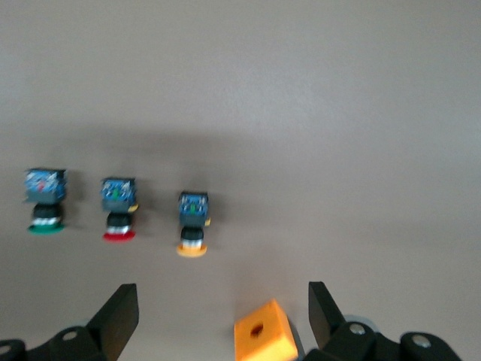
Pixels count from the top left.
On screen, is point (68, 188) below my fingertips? no
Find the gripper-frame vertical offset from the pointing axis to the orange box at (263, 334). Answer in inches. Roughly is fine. 6 inches down
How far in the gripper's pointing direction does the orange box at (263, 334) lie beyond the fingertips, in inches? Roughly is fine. 7 inches
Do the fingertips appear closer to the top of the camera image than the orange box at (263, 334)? yes
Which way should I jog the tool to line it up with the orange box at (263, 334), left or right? right
